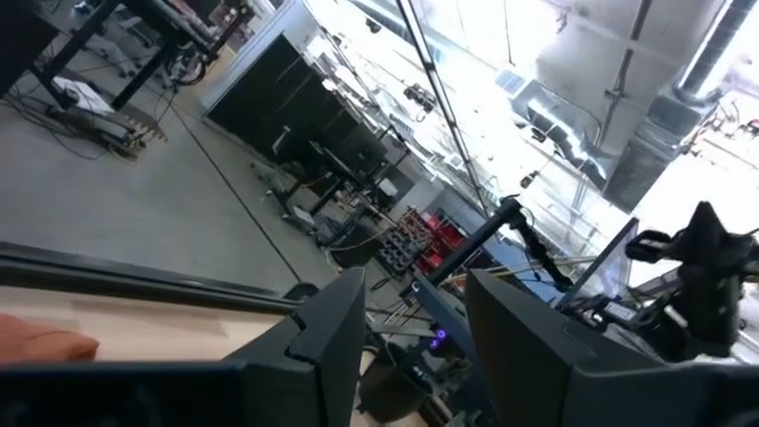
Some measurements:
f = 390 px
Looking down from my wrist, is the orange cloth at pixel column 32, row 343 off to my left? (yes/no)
Yes
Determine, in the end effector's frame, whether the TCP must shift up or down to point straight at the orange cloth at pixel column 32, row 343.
Down
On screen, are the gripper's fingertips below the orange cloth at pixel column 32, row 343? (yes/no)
No
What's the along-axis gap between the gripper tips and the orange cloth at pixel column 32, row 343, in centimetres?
10.4 cm
